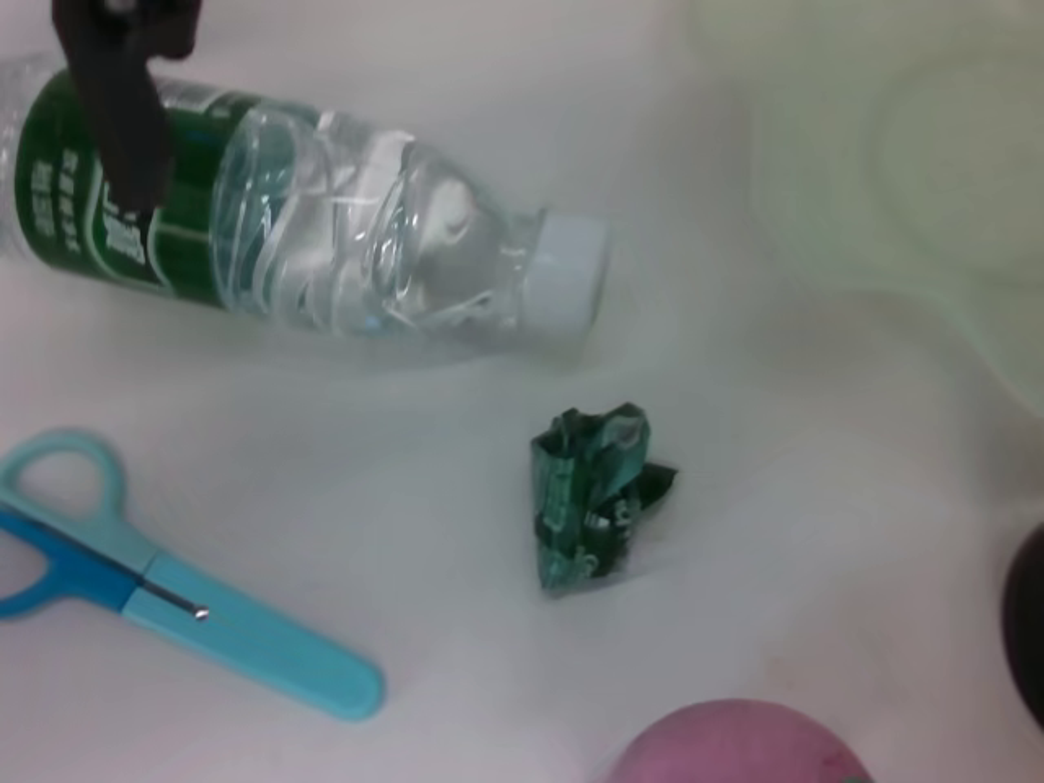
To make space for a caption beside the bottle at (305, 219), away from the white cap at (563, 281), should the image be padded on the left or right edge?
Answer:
left
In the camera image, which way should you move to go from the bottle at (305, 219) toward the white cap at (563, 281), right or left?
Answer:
right
